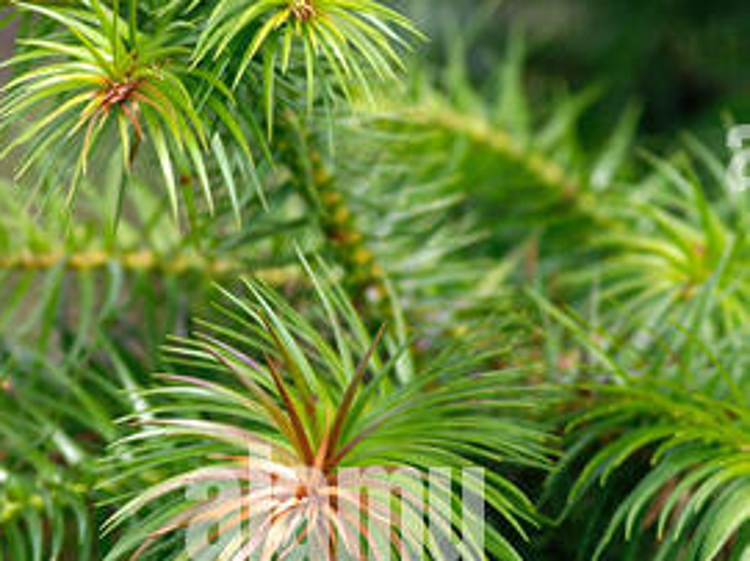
Prompt: What distance is the spiky needle rosette seen at (325, 479) from the camera at?
Response: 393 millimeters

